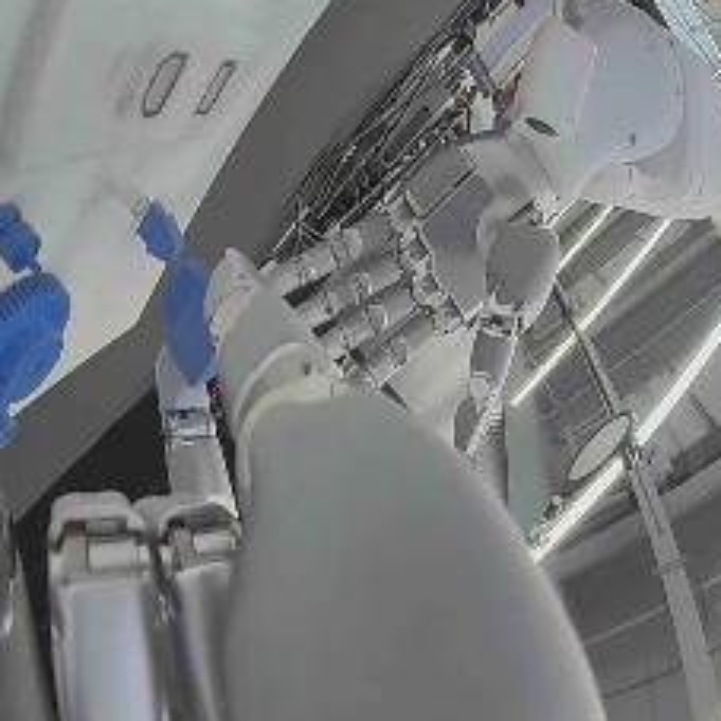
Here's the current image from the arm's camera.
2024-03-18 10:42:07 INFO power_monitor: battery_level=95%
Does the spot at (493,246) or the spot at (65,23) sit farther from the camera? the spot at (493,246)
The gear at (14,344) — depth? about 14.0 centimetres
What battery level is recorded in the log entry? 95%
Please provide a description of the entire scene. Metallic robotic fingers in the foreground hold a small blue piece near a pale surface on which other blue parts rest. A second robotic hand with extended, jointed fingers is visible beyond them. Bright linear lights and a grey panelled ceiling appear in the background on the right.
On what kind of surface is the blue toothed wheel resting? The blue toothed wheel is resting on a pale, whitish surface.
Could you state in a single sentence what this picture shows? The picture shows two robotic hands beside a pale work surface with blue parts, one of the hands gripping a small blue piece.
